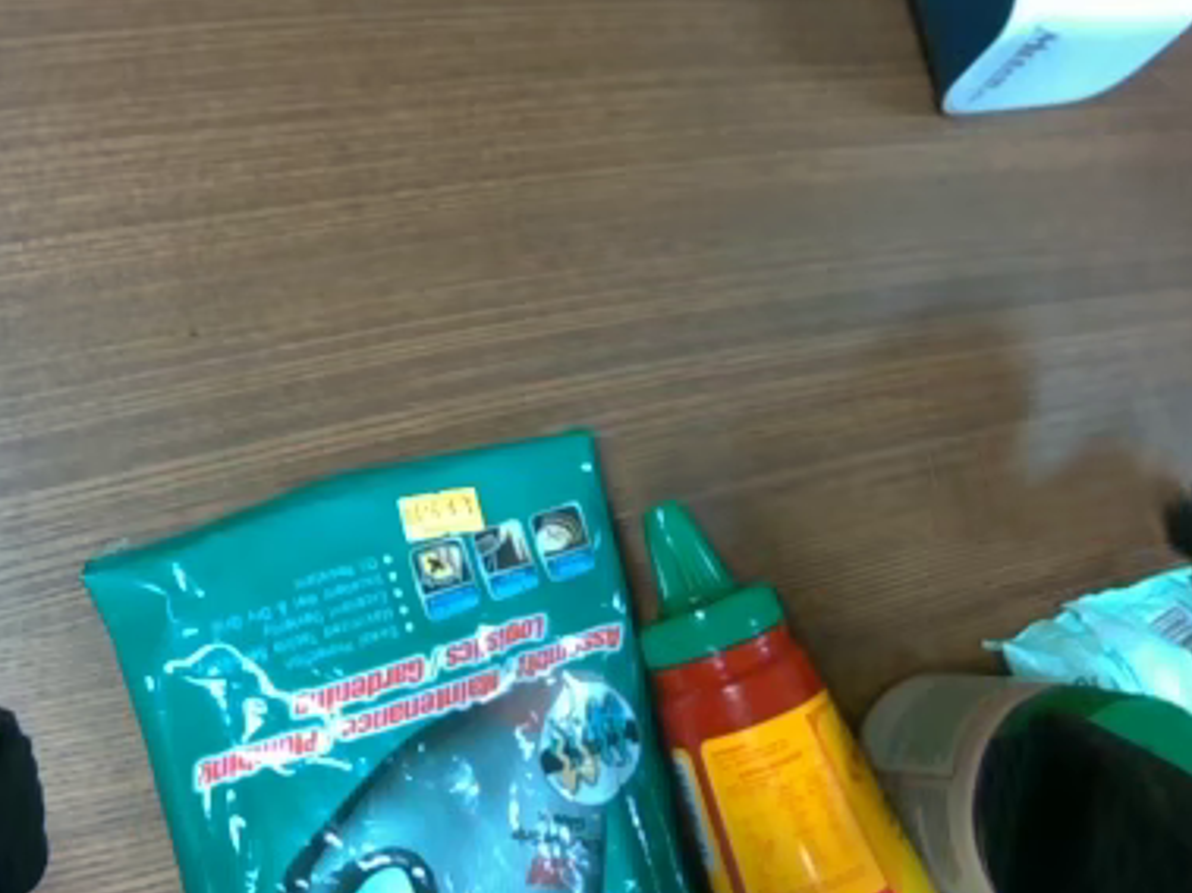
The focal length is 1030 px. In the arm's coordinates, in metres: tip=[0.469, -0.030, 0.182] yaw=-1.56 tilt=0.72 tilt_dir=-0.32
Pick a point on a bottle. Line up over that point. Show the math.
Bottle: pixel (816, 872)
Where the gripper would land: (339, 675)
Gap right in the picture ≈ 0.117 m
Gap up in the picture ≈ -0.048 m
Picture right, in the arm's axes = (cos(yaw), sin(yaw)) = (cos(-1.56), sin(-1.56)) = (0.011, -1.000)
Picture up, in the arm's axes = (-sin(yaw), cos(yaw)) = (1.000, 0.011)
Move = gap right × picture right + gap up × picture up = 0.117 × (0.011, -1.000) + (-0.048) × (1.000, 0.011) = (-0.047, -0.118) m
New position = tip + move = (0.469, -0.030) + (-0.047, -0.118) = (0.422, -0.148) m
Distance to move = √((-0.047)² + (-0.118)²) = 0.127 m
Lined up to begin with (within 0.02 m)? 0.127 ≥ 0.02, so no
